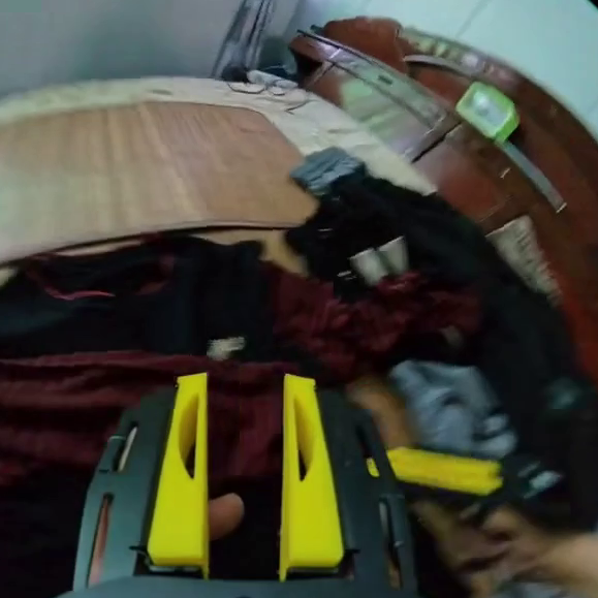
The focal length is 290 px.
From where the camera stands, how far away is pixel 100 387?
0.23 meters

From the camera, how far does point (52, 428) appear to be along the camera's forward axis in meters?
0.19

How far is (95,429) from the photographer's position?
0.700ft

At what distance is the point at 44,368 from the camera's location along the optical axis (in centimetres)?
21.7

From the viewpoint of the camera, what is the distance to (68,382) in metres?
0.22

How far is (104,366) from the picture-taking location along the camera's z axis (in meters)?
0.24

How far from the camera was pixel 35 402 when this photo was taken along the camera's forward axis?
19.5 centimetres
